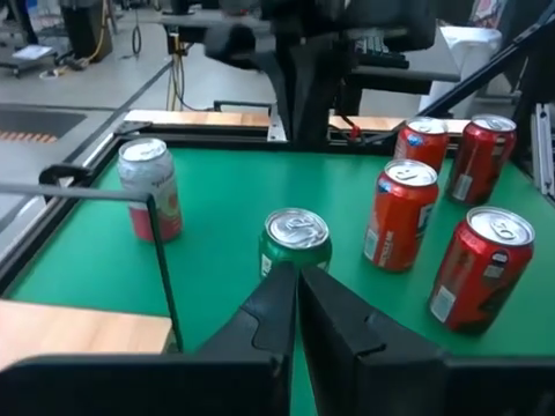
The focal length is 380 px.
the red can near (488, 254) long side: 13 cm
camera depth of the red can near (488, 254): 32 cm
